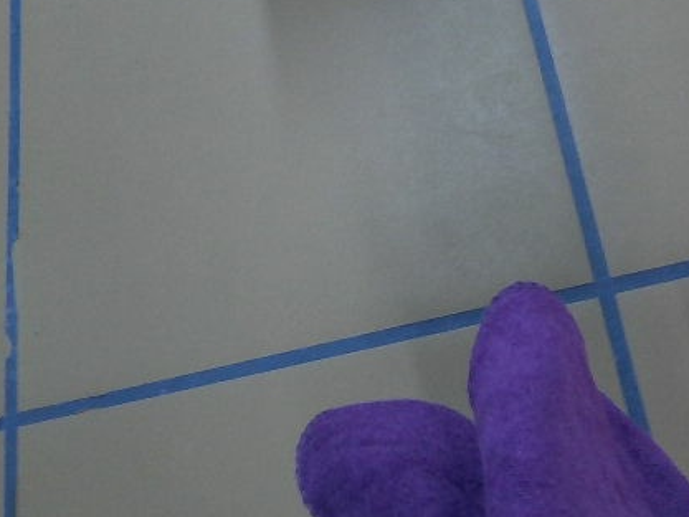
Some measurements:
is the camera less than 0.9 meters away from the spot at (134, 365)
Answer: Yes.
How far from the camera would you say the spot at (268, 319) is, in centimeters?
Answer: 50.9 centimeters.
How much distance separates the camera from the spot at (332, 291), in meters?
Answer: 0.502 meters.
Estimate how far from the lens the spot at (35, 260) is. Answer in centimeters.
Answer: 57.5 centimeters.
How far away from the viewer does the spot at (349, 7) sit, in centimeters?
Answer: 56.3 centimeters.
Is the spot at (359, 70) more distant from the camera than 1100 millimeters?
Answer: No.
